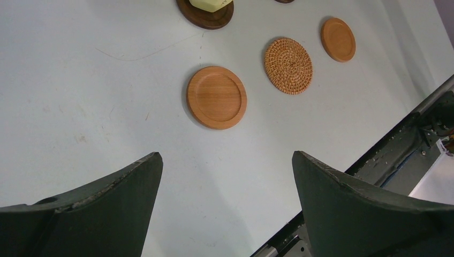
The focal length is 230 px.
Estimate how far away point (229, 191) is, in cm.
31.5
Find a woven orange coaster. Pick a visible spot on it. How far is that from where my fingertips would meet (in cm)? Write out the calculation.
Where the fingertips would meet: pixel (226, 158), depth: about 14.9 cm
Woven orange coaster: pixel (287, 59), depth: about 38.5 cm
Forward = object depth - fingertip depth = 38.5 - 14.9 = 23.6 cm
Right of the fingertips: about 10.0 cm
Down from the fingertips: about -13.5 cm
Distance = sqrt(forward^2 + right^2 + down^2) = sqrt(23.6^2 + 10.0^2 + (-13.5)^2) = 29.0 cm
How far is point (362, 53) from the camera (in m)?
0.484
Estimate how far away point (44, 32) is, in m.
0.250
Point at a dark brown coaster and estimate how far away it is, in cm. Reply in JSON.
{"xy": [210, 21], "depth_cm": 33.2}
